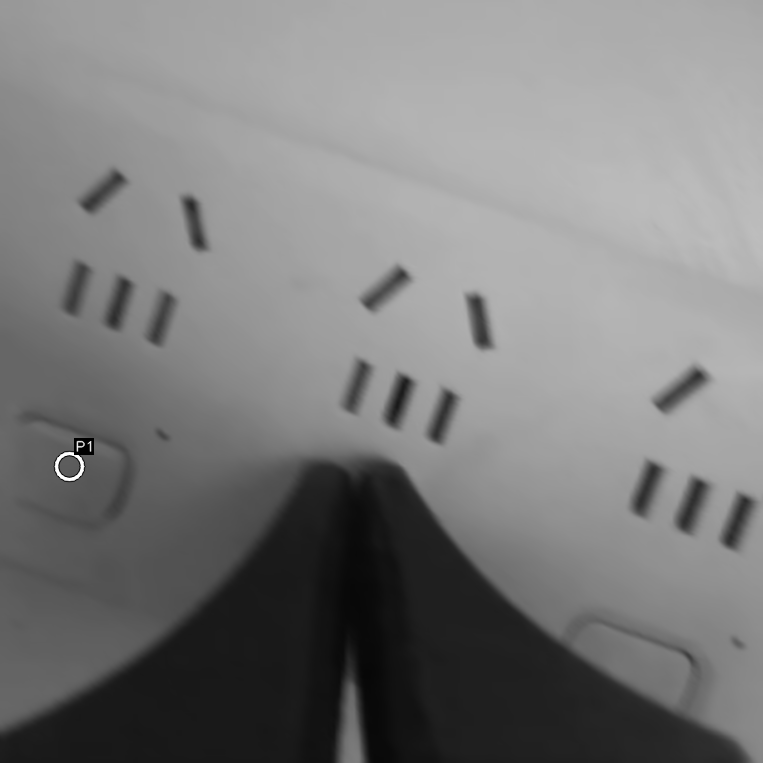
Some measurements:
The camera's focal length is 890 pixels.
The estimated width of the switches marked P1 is 1.7 cm.
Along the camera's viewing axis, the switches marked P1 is 13.1 cm out.
